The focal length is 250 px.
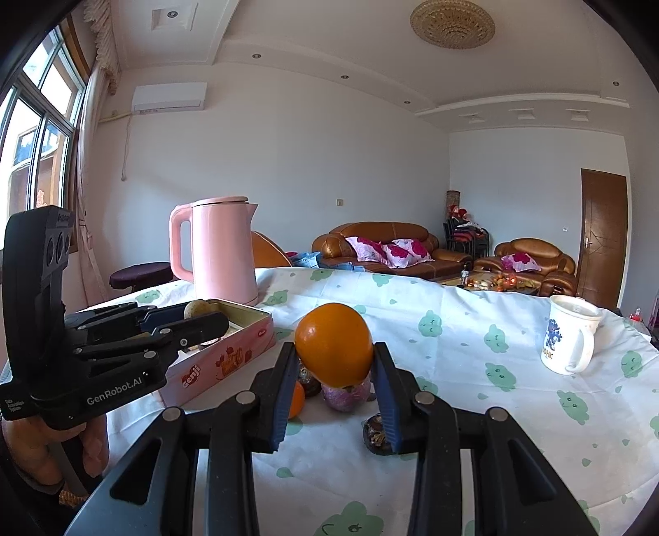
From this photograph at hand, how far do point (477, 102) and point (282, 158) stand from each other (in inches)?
117.14

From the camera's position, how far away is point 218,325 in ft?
0.512

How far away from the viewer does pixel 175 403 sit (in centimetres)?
20.5

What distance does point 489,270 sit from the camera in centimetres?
288.6

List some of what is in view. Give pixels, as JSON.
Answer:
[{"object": "white mug", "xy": [570, 340]}]

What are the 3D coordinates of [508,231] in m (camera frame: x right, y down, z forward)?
(2.898, -0.865, 3.363)

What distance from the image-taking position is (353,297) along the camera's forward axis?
49.4 centimetres

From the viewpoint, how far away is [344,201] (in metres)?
3.084

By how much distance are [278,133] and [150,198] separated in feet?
5.086

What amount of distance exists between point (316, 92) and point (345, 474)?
11.412 feet

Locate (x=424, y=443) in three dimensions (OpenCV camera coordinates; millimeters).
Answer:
(27, 48, 61)

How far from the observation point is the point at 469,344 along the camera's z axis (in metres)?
0.350

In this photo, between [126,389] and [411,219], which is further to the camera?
[411,219]

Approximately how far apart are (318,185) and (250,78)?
1600 mm

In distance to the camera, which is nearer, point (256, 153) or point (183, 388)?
point (183, 388)

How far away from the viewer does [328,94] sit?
2.595 metres

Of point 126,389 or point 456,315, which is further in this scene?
point 456,315

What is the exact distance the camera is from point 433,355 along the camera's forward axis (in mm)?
324
